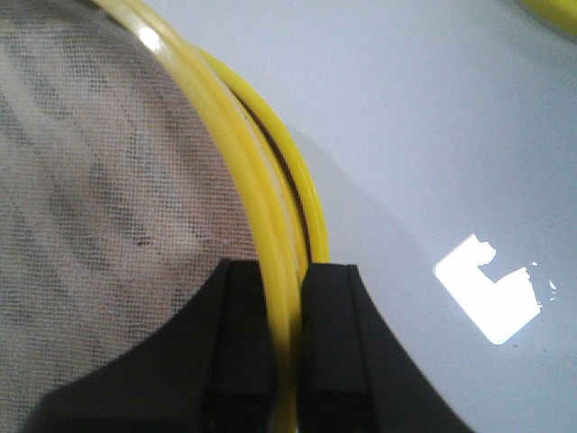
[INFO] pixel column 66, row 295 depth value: 0.154 metres.
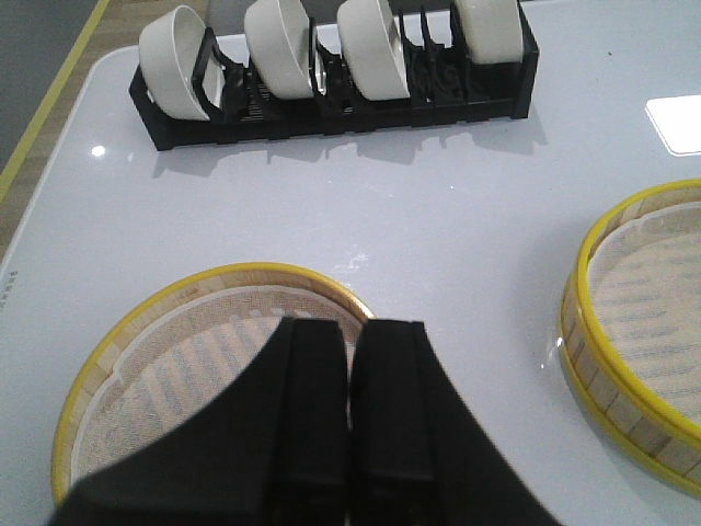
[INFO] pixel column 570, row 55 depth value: 0.622 metres.
